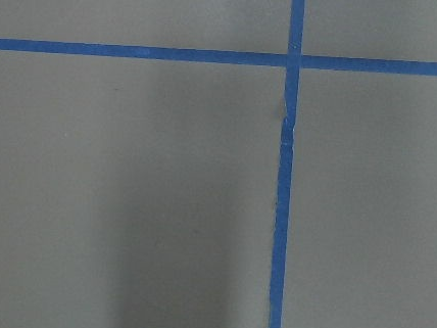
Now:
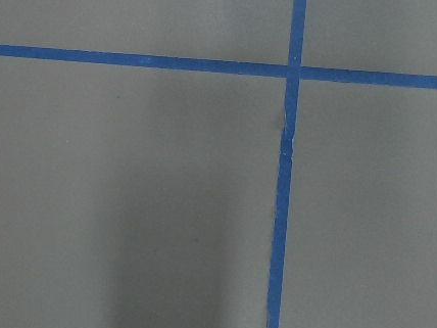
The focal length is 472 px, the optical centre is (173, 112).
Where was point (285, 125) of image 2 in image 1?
[285, 114]
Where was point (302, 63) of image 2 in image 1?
[302, 52]
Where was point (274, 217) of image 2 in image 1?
[275, 207]
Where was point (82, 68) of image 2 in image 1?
[80, 61]
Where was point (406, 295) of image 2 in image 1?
[410, 285]
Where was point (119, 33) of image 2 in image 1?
[117, 24]
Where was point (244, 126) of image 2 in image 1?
[244, 116]
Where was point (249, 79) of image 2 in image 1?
[249, 69]
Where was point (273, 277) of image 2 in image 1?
[275, 268]
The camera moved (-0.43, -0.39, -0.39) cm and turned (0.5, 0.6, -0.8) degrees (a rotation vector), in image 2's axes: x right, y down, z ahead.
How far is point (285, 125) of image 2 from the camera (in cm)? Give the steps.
In image 1: (285, 114)
Lens distortion: small
Corrected for the turn = (285, 114) rotated by (-0.5, -0.6, 0.8) degrees = (280, 120)
Parallax in x = 280 - 285 = -5 px, too small to triangulate
Depth: about 37.3 cm
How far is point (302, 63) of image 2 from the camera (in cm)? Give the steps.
In image 1: (302, 52)
Lens distortion: small
Corrected for the turn = (302, 52) rotated by (-0.5, -0.6, 0.8) degrees = (297, 58)
Parallax in x = 297 - 302 = -5 px, too small to triangulate
Depth: about 37.8 cm
